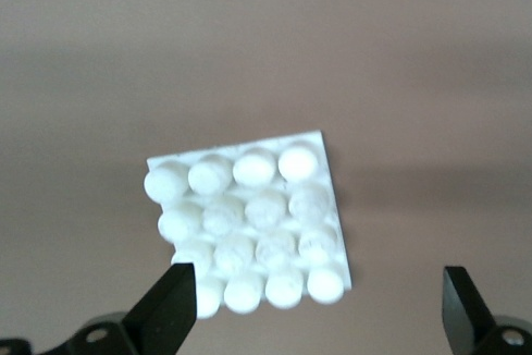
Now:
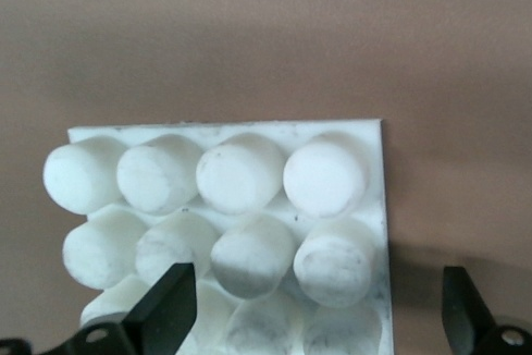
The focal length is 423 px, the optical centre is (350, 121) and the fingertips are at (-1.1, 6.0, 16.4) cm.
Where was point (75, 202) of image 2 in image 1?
[166, 197]
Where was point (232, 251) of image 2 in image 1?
[256, 206]
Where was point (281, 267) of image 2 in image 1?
[282, 211]
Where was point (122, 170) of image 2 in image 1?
[191, 176]
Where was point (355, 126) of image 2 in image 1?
[308, 136]
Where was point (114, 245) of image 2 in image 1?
[189, 217]
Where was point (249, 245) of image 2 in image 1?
[265, 202]
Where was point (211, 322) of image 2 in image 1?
[246, 250]
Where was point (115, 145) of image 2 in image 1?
[180, 165]
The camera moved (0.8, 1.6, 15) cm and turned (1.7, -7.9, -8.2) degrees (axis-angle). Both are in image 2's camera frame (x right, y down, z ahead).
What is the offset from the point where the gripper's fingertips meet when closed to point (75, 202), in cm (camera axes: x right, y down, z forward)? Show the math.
Same point in image 1: (166, 197)
Lens distortion: small
With the camera's turn undone = (166, 197) rotated by (-1.7, 7.9, 8.2) degrees = (222, 184)
Disparity in x = 222 - 75 = 147 px
Pixels from centre = 222 - 350 = -128 px
Depth = (focal length * move right - pixels from centre * move ahead) / disparity = (423 * 0.8 - (-128) * 15) / 147 = (338.4 - (-1920)) / 147 = 2258.4 / 147 = 15.4 cm
Right of the camera: about -10.2 cm
Down from the camera: about 3.0 cm
From the fingertips = (right, down, depth) - fingertips = (-10.2, 3.0, 15.4) - (-1.1, 6.0, 16.4) = (-9.1, -3.0, -1.0) cm
Between the fingers? no
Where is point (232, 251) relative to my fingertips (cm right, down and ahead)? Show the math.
Same point in image 1: (256, 206)
Lens distortion: small
With the camera's turn undone = (256, 206) rotated by (-1.7, 7.9, 8.2) degrees = (303, 207)
Disparity in x = 303 - 232 = 71 px
Pixels from centre = 303 - 350 = -47 px
Depth = (focal length * move right - pixels from centre * move ahead) / disparity = (423 * 0.8 - (-47) * 15) / 71 = (338.4 - (-705)) / 71 = 1043.4 / 71 = 14.7 cm
Right of the camera = (x - centre x) * depth / focal length = (232 - 350) * 14.7 / 423 = -4.1 cm
Down from the camera = (y - centre y) * depth / focal length = (251 - 121) * 14.7 / 423 = 4.5 cm
From the fingertips = (right, down, depth) - fingertips = (-4.1, 4.5, 14.7) - (-1.1, 6.0, 16.4) = (-3.0, -1.5, -1.7) cm
Between the fingers? maybe
